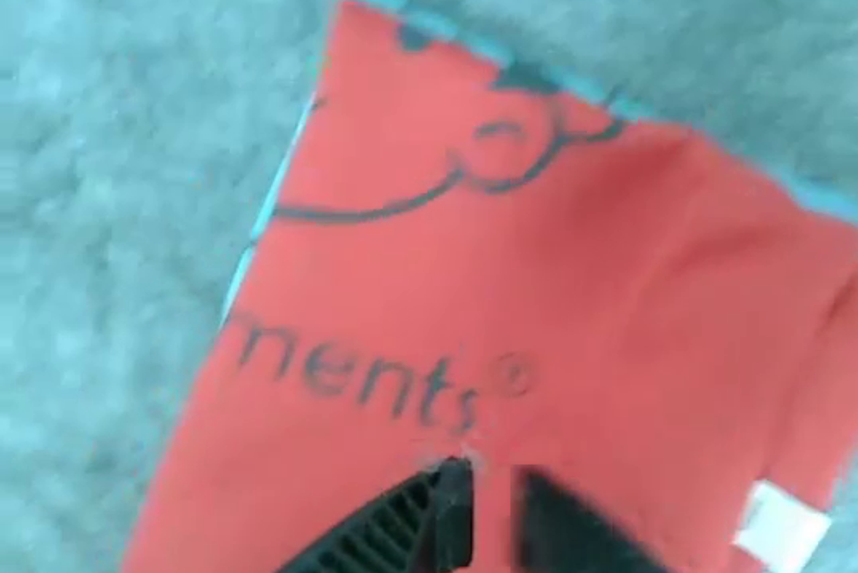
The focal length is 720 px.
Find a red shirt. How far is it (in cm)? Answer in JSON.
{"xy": [608, 297], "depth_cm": 18.9}
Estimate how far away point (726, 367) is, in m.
0.186
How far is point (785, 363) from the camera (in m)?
0.185
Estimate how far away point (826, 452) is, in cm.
18.5
